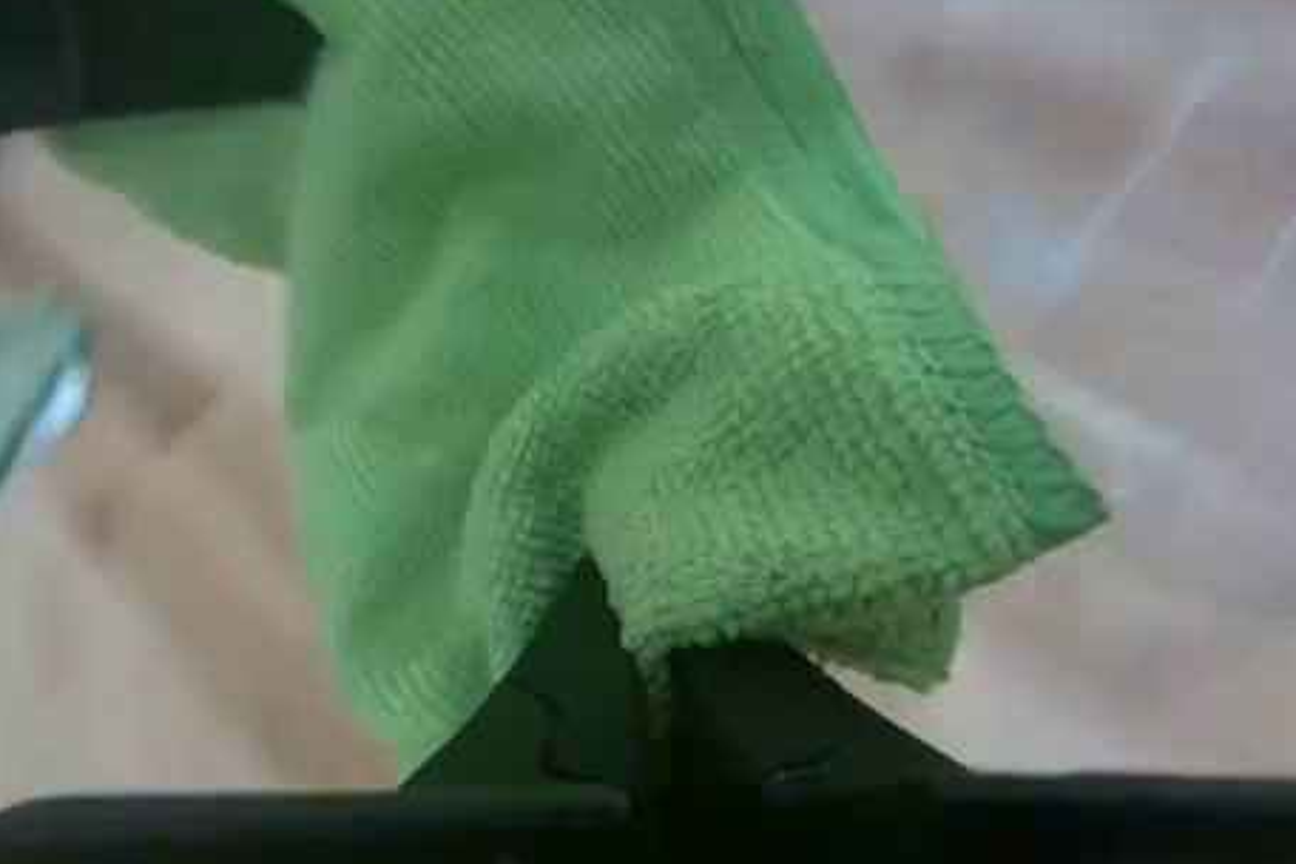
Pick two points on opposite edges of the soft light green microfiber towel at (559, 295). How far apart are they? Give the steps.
Real size ≈ 10.2 cm
Opposite edges: (291, 435), (866, 136)
Size in the image = √((866 - 291)² + (435 - 136)²) = 648 px
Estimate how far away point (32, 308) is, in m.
0.424
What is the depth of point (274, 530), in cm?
31.8
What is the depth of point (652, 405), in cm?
10.5
